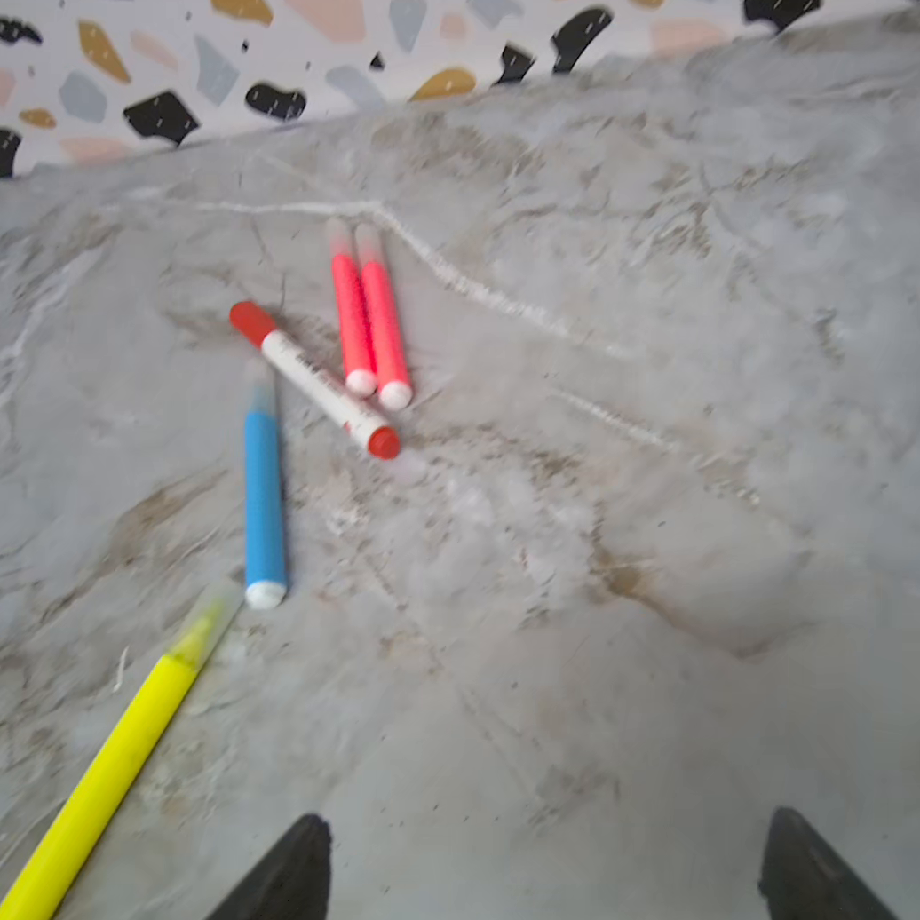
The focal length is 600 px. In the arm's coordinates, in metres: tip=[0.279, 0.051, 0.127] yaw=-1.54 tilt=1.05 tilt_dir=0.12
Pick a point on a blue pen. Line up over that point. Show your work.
Blue pen: at (268, 567)
Going straight down, the gripper lands at: (608, 883)
Error right in the picture: about -0.138 m
Error up in the picture: about 0.107 m
Picture right, in the arm's axes = (cos(yaw), sin(yaw)) = (cos(-1.54), sin(-1.54)) = (0.031, -1.000)
Picture up, in the arm's axes = (-sin(yaw), cos(yaw)) = (1.000, 0.031)
Move = error right * picture right + error up * picture up = -0.138 * (0.031, -1.000) + 0.107 * (1.000, 0.031) = (0.103, 0.141) m
Target = tip + move = (0.279, 0.051) + (0.103, 0.141) = (0.382, 0.192) m
Distance to move = sqrt(0.103^2 + 0.141^2) = 0.175 m
Lined up to begin with (within 0.02 m)? 0.175 >= 0.02, so no
